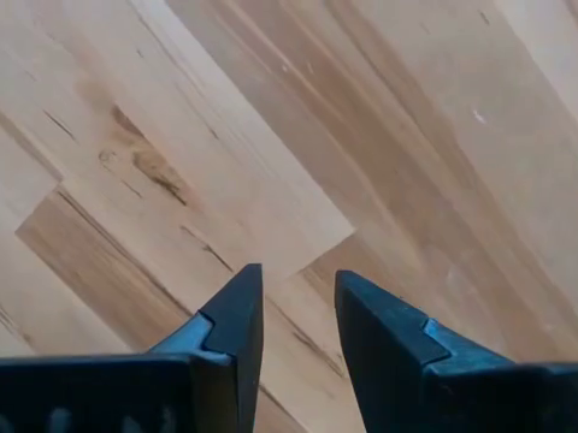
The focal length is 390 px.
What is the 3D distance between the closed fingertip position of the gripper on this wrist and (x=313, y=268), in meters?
0.067

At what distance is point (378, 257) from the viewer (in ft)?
0.562

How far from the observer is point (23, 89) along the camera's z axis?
164mm

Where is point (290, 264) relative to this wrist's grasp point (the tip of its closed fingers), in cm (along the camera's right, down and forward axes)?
(-0.5, 0.3, 6.7)

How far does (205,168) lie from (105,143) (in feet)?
0.152

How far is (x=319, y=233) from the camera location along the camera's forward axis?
0.171 metres

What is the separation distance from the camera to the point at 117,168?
0.562 ft

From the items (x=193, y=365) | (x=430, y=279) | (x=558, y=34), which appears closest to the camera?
(x=193, y=365)

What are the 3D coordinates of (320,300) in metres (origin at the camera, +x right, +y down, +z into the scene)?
(0.015, 0.039, 0.181)

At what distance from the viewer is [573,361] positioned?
0.578 ft

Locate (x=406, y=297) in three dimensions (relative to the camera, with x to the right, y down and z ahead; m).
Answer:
(0.052, 0.036, 0.176)

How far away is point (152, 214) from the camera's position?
176 millimetres

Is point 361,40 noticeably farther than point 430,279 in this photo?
No

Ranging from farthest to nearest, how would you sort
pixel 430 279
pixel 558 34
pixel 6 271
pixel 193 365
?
pixel 6 271 > pixel 430 279 > pixel 558 34 > pixel 193 365

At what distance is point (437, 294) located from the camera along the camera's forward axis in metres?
0.173

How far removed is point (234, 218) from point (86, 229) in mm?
74

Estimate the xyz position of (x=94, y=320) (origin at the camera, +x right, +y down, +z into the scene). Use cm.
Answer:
(-10.2, 5.5, 19.9)

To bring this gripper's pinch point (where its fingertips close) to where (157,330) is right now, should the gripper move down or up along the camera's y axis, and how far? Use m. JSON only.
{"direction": "down", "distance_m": 0.039}

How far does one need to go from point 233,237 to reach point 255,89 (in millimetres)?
65

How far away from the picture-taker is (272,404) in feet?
0.665

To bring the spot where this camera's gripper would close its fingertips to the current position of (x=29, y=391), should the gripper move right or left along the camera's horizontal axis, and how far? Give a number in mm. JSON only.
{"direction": "left", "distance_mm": 30}

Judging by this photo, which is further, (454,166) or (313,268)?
(313,268)

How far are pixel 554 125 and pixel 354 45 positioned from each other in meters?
0.080

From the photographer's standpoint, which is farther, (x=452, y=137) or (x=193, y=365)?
(x=452, y=137)

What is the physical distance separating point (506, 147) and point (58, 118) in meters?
0.186

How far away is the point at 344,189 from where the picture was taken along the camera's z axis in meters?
0.163

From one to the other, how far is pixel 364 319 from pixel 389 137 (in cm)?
9.2
